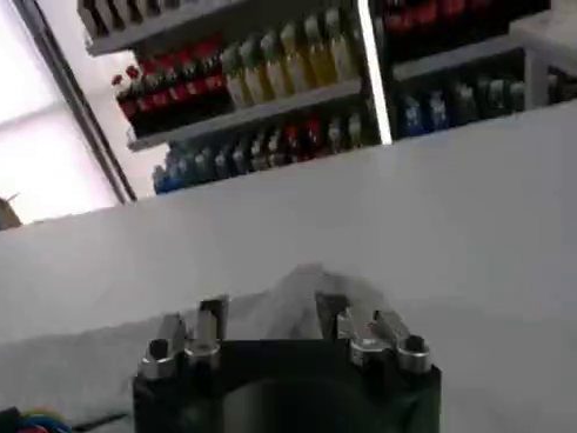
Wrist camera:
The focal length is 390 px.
[request] camera to the spot at (4,406) distance pls
A) 0.04 m
B) 0.08 m
C) 0.33 m
D) 0.16 m
[reply] C
[request] What's the 3D distance the spot at (151,181) to the spot at (476,110)?
A) 1.76 m
B) 0.84 m
C) 0.40 m
D) 0.19 m
[reply] A
[request] For the spot at (476,110) and the spot at (151,181), whose distance to the camera is larger?
A) the spot at (476,110)
B) the spot at (151,181)
[reply] B
[request] What is the distance between the spot at (5,79) and the spot at (570,321), measured point to point?
A) 1.92 m
B) 2.74 m
[reply] B
[request] From where this photo was taken, how far away is the spot at (570,321)?
A) 0.95 m
B) 0.49 m
C) 0.25 m
[reply] C
[request] Let me check the distance from the spot at (227,70) to the spot at (509,113).
A) 0.23 m
B) 0.90 m
C) 0.46 m
[reply] B
